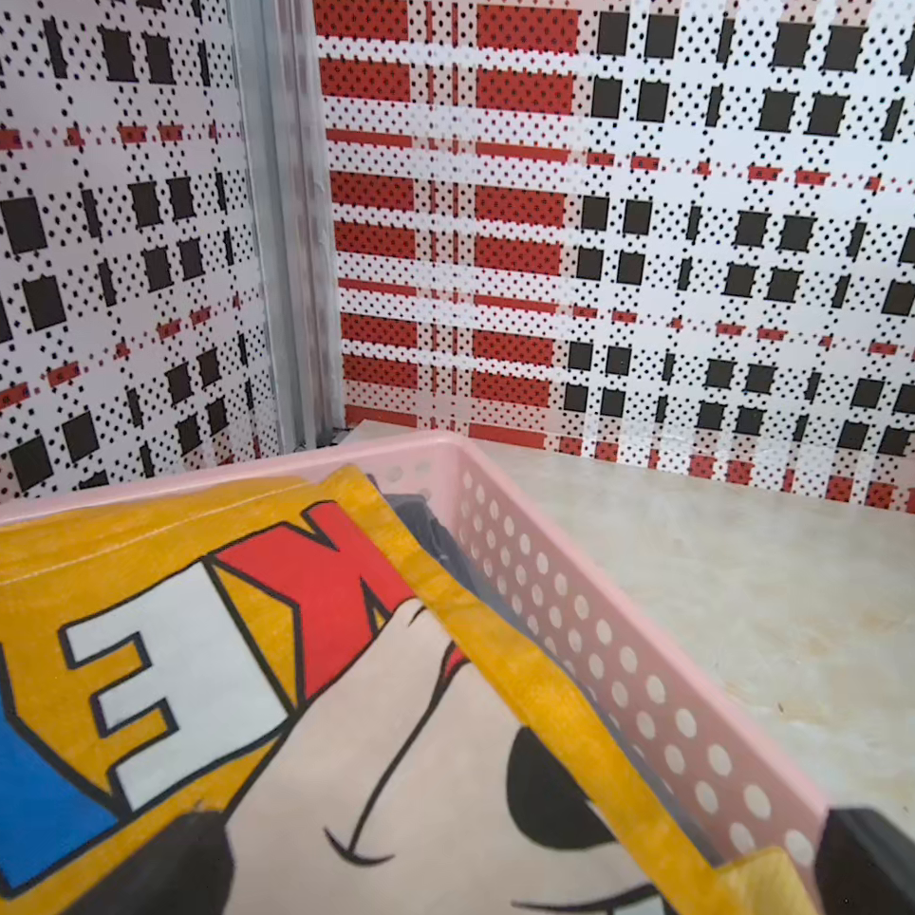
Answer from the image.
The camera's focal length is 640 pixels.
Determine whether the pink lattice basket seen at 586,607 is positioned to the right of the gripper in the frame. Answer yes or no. Yes
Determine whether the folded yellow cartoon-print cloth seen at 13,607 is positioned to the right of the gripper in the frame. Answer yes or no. No
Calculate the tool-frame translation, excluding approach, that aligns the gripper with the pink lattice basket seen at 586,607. Move 2.5 cm right and 6.3 cm down.
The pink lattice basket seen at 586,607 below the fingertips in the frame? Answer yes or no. No.
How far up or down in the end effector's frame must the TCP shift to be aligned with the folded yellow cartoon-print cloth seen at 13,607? You'd move 3.2 cm down.
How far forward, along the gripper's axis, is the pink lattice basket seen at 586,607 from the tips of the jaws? 13.6 cm along the approach axis.
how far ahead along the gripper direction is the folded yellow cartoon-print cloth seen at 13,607 Roughly 9.5 cm ahead of the tips.
